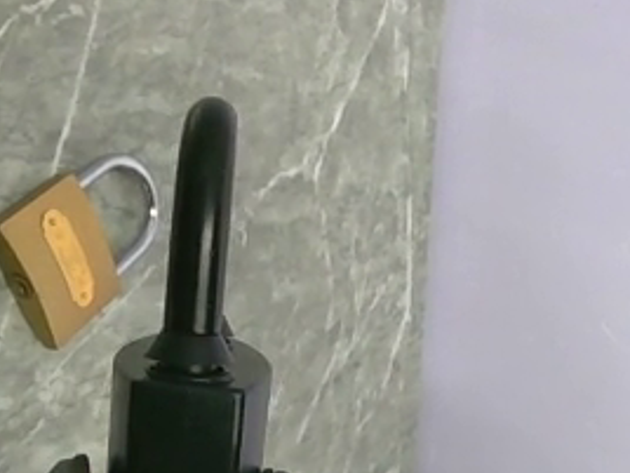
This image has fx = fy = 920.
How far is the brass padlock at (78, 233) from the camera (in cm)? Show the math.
Actual size ~ 6.3 cm
Endpoints: (46, 184), (117, 290)
Apparent size = sqrt((117 - 46)**2 + (290 - 184)**2) = 128 px
Distance from the camera = focal length * actual size / apparent size = 920 * 6.3 / 128 = 45.3 cm
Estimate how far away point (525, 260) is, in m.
0.76
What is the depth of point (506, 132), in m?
0.76
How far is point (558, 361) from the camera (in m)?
0.76
